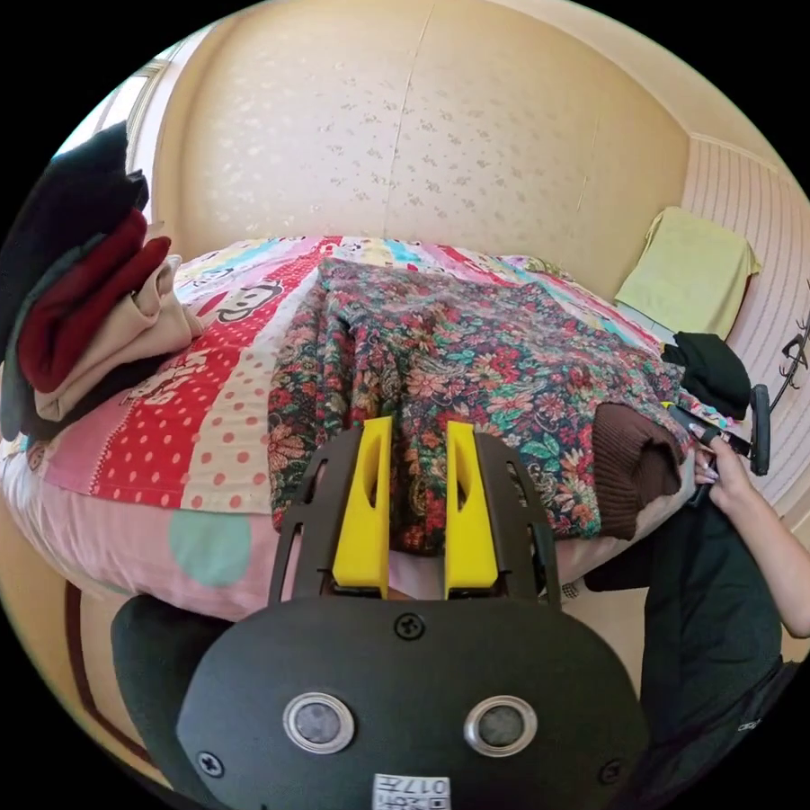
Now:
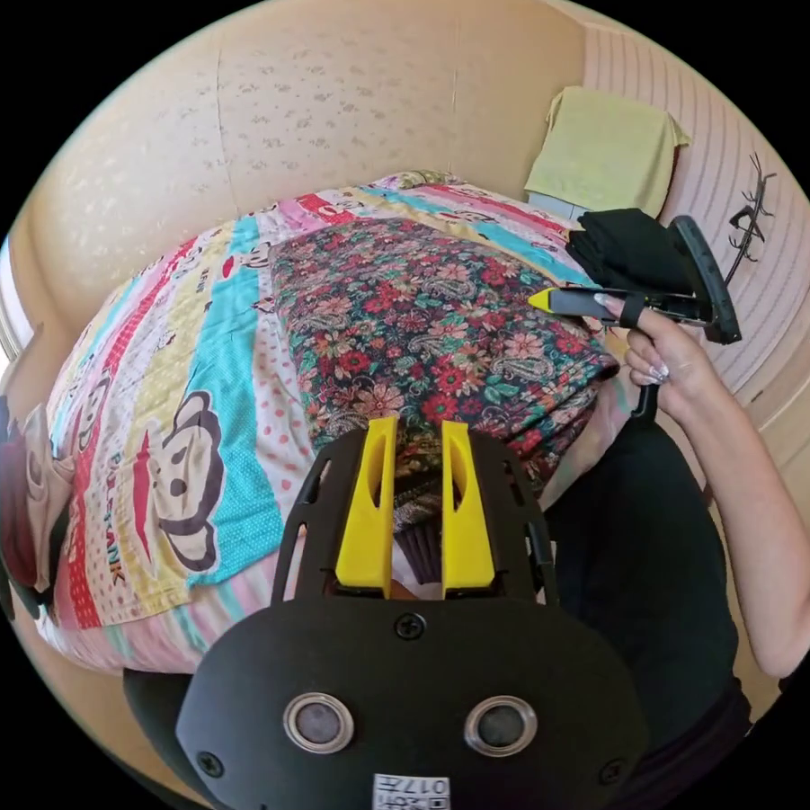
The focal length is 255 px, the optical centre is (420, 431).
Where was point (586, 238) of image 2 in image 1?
[679, 352]
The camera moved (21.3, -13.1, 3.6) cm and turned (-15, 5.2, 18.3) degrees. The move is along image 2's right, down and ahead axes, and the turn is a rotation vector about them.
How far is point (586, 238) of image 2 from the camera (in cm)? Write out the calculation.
Match in image 1: (679, 352)
Lens distortion: too large to triangulate
Depth by eye ≈ 42.3 cm
